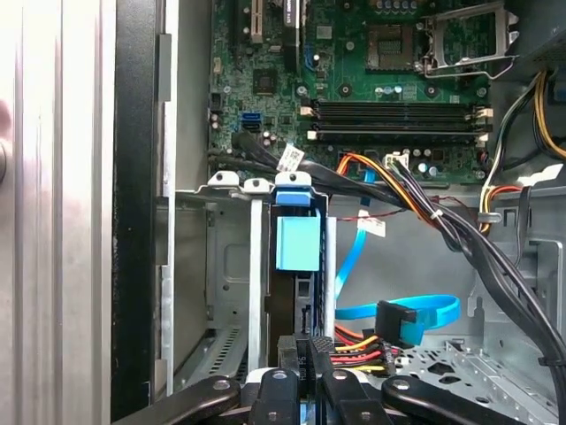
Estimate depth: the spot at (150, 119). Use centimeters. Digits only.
15.7
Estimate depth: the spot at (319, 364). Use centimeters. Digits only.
12.7
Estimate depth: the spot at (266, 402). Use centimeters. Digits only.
9.5
